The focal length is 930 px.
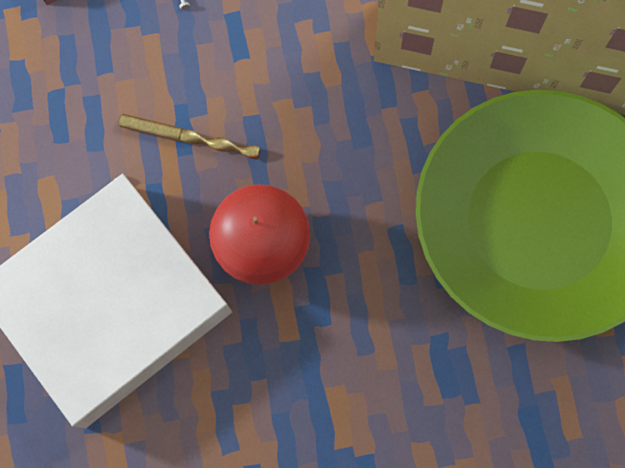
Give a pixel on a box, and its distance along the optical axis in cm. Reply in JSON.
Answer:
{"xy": [101, 302], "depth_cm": 60.4}

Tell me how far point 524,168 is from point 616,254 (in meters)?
0.09

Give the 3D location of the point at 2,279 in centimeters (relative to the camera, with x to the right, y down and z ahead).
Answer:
(-20.3, 2.9, 60.9)

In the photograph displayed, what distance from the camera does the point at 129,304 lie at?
0.60 meters

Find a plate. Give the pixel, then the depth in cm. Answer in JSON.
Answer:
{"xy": [547, 215], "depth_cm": 64.0}

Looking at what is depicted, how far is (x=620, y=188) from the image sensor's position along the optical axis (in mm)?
639

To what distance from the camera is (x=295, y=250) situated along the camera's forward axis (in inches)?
23.40

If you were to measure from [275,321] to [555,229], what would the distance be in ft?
0.66

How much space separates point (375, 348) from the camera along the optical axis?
24.62 inches

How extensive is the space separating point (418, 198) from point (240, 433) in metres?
0.20

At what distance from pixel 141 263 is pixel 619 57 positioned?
0.33m

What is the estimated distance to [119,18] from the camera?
689mm

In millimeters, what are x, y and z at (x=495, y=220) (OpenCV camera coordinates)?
(126, -9, 640)

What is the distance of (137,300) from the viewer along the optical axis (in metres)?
0.60

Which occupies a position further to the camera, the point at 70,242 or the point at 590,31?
the point at 70,242

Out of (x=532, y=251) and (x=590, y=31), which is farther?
(x=532, y=251)

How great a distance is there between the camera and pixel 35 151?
0.67m

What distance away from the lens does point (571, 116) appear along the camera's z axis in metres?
0.64
